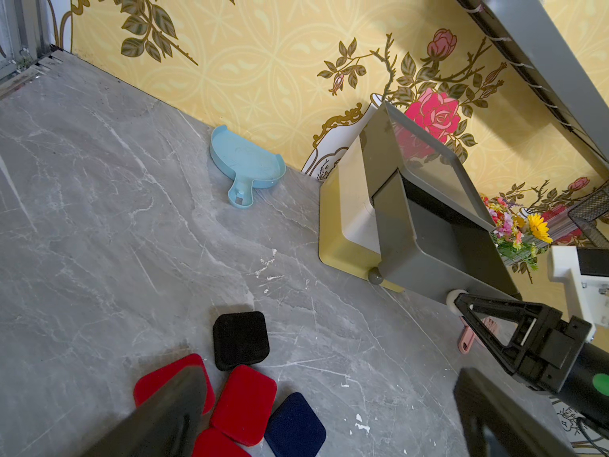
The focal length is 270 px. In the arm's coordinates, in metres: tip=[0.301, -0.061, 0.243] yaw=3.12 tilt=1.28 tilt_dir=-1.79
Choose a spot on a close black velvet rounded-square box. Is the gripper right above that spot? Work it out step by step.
Close black velvet rounded-square box: at (239, 330)
Going straight down, the gripper lands at: (189, 451)
Error right in the image ≈ 0.021 m
Error up in the image ≈ 0.105 m
Image right, in the arm's axes = (cos(yaw), sin(yaw)) = (cos(3.12), sin(3.12)) = (-1.000, 0.022)
Image up, in the arm's axes = (-sin(yaw), cos(yaw)) = (-0.022, -1.000)
Move = error right × image right + error up × image up = 0.021 × (-1.000, 0.022) + 0.105 × (-0.022, -1.000) = (-0.023, -0.105) m
Goal = tip + move = (0.301, -0.061) + (-0.023, -0.105) = (0.278, -0.166) m
Length of the move = √((-0.023)² + (-0.105)²) = 0.107 m
Lined up (within 0.02 m)? 0.107 ≥ 0.02, so no
